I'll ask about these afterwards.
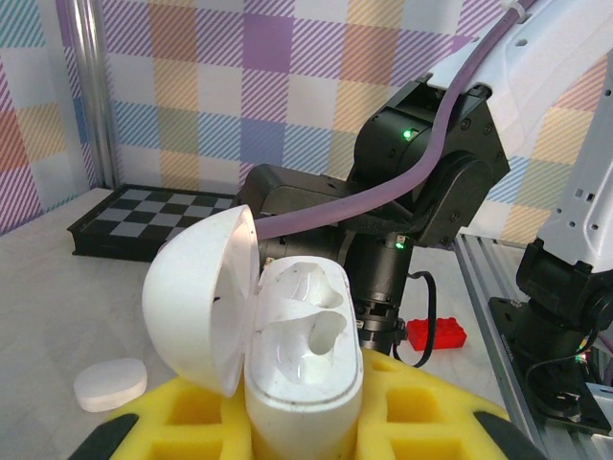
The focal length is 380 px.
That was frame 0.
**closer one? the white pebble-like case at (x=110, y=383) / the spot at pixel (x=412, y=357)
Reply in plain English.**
That would be the white pebble-like case at (x=110, y=383).

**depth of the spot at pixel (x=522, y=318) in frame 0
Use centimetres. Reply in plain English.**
Looks like 44.1 cm.

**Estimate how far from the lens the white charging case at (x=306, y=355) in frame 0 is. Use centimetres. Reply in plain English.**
About 6.5 cm.

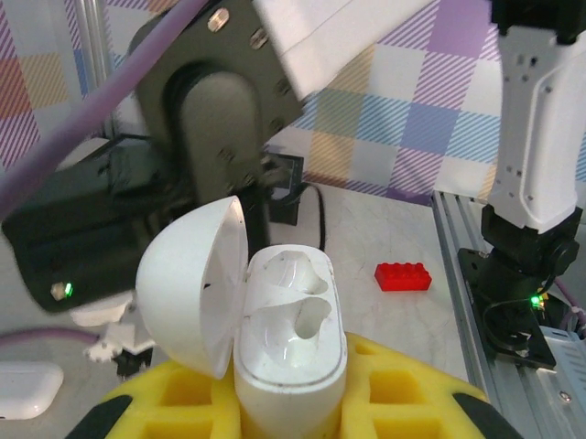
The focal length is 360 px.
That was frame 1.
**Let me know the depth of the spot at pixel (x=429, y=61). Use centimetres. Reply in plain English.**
62.6 cm, roughly.

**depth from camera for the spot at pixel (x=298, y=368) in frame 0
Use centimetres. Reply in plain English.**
Somewhere near 6.2 cm.

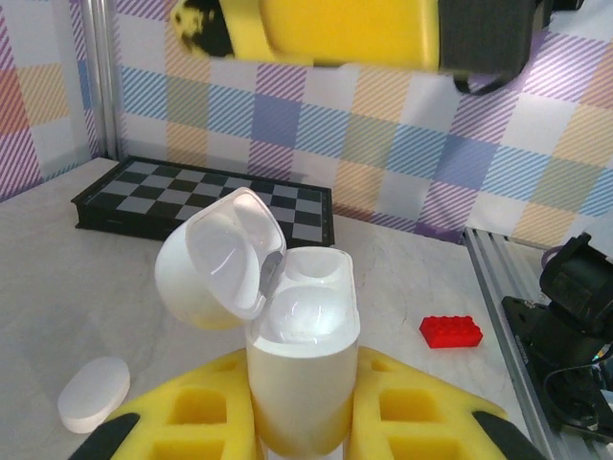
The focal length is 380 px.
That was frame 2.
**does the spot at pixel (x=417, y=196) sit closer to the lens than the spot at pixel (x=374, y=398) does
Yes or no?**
No

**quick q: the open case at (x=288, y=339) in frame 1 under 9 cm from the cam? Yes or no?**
Yes

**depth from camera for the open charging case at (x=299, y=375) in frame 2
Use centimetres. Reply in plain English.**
Around 6.0 cm.

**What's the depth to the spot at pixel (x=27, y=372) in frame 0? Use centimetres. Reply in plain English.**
36.1 cm from the camera.

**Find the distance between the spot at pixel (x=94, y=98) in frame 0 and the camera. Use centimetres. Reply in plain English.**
It's roughly 72.3 cm from the lens.

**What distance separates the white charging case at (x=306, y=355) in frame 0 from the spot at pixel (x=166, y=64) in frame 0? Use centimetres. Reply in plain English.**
76.2 cm

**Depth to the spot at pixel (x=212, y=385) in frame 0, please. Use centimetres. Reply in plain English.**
Approximately 6.1 cm.

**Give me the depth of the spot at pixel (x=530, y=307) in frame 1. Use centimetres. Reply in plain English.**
I'd estimate 43.8 cm.

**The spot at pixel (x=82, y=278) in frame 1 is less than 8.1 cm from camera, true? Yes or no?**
No

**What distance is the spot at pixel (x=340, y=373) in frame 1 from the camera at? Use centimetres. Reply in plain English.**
Roughly 5.7 cm.

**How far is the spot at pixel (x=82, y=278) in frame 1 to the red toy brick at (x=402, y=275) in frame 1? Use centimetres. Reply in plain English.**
Best guess: 37.6 cm.

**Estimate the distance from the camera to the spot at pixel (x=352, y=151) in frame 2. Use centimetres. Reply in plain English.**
It's roughly 69.9 cm from the lens.

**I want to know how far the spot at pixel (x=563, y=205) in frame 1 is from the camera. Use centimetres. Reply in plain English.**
Looks like 34.2 cm.

